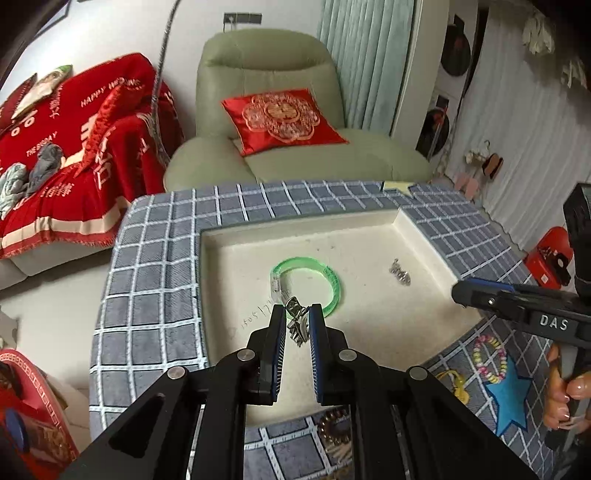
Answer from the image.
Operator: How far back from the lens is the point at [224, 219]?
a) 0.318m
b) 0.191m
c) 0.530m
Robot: a)
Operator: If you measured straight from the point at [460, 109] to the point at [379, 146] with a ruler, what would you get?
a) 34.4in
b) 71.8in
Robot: b)
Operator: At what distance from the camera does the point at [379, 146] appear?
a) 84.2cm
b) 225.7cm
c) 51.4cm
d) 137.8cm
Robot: a)
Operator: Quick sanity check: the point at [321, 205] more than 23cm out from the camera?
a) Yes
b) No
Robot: a)
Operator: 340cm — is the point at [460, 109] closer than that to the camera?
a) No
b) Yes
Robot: b)
